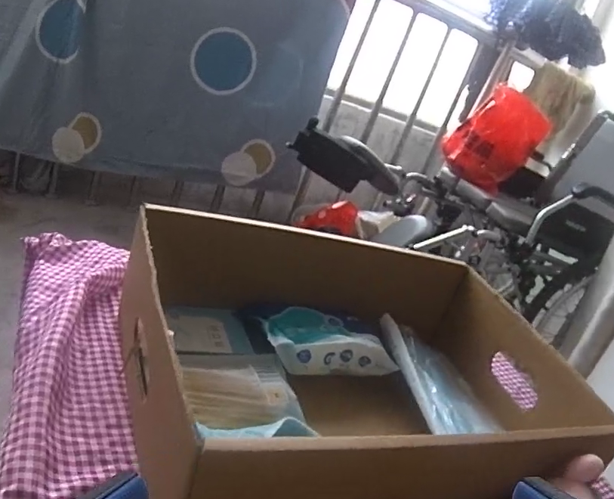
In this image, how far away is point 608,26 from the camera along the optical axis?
79.38 inches

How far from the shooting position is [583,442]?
0.367 metres

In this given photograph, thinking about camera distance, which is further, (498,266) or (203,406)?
(498,266)

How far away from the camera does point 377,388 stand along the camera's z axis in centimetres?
51.9

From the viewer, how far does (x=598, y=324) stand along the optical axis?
47.10 inches

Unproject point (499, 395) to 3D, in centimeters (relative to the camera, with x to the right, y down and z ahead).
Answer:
(19.8, 14.5, 54.5)

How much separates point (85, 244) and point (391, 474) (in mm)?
427

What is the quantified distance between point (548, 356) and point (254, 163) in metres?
1.502

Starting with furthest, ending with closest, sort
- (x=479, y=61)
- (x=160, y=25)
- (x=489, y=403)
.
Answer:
(x=479, y=61) > (x=160, y=25) > (x=489, y=403)

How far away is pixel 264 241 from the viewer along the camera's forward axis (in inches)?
20.35

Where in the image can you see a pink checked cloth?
(58, 348)

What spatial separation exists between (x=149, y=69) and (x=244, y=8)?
1.120ft

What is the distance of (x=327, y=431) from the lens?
439 mm

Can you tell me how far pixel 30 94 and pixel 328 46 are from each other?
950 mm

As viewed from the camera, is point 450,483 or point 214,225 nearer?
point 450,483

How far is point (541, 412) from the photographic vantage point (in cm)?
49.2

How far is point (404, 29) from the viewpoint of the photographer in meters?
1.845

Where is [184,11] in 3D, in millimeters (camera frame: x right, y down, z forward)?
(-374, -741, 1613)
